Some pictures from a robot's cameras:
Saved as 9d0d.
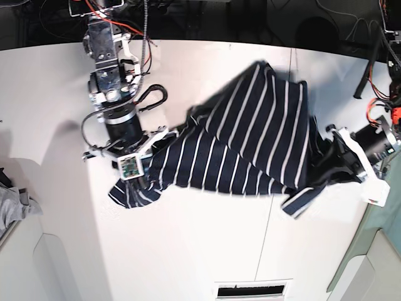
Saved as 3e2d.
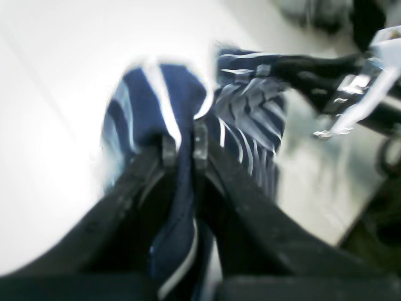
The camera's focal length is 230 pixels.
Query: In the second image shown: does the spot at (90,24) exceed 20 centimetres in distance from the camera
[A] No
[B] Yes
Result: B
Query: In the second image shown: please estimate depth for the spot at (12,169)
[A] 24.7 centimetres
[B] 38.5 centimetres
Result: A
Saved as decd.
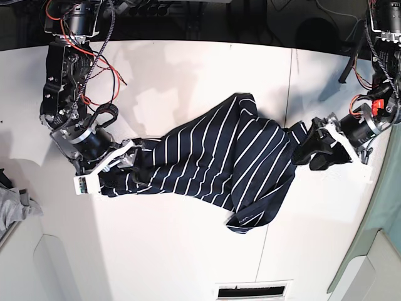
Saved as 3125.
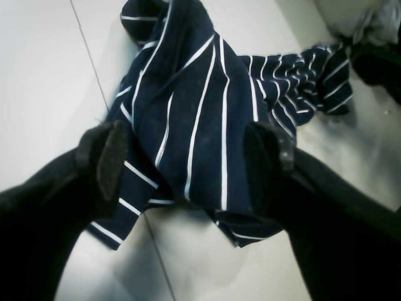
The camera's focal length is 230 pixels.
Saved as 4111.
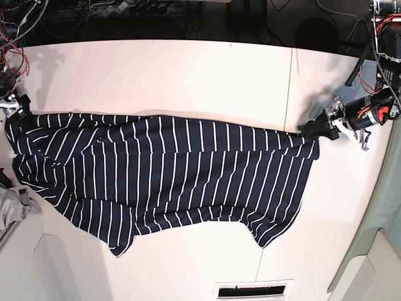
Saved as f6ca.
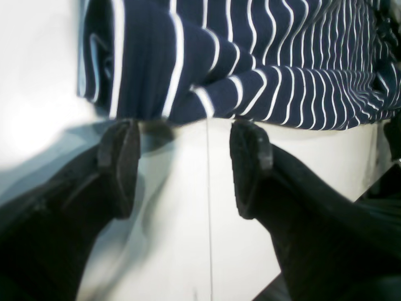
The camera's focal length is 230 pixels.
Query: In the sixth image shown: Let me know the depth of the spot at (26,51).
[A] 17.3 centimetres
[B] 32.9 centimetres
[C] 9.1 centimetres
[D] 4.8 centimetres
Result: C
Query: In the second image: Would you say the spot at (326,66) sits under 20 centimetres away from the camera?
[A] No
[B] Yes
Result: A
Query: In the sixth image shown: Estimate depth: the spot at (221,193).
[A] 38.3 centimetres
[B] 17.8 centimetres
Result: B
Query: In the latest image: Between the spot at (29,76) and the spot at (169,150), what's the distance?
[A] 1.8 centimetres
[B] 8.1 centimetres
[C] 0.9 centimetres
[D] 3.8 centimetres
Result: B
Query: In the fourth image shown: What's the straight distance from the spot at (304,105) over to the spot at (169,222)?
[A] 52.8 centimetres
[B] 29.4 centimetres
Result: B
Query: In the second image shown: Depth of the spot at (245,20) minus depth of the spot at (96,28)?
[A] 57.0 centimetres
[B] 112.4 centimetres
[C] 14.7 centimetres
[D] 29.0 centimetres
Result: C
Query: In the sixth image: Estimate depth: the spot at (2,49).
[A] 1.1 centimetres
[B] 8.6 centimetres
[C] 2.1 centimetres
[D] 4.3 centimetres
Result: B
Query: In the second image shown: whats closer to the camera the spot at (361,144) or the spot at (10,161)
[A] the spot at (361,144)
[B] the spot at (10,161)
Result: B
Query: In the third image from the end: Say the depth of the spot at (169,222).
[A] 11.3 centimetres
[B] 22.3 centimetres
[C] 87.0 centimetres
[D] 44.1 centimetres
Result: B
